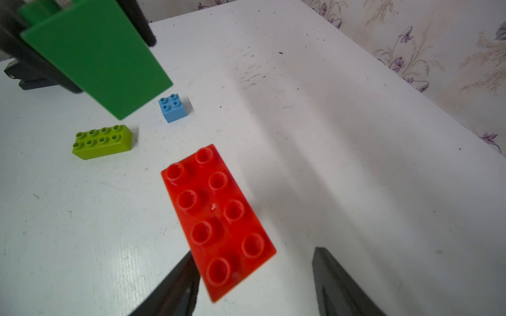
If a gripper meant to grasp the rightmost of the lime oblong brick at (102, 142) or the red eight-stud brick at (216, 213) in the image slipped onto the other one, which did it end up grasping? Answer: The lime oblong brick
If a curtain were drawn across the photo starting from the right edge, would the dark green brick at (96, 57) be hidden before the centre is? Answer: No
Sliding the camera sideways to get the lime oblong brick at (102, 142) out of the shot quickest, which way should it move, left or right? Answer: Right
Does the small blue brick at (172, 107) miss out on being the less distant of it and the red eight-stud brick at (216, 213) from the lens? Answer: Yes
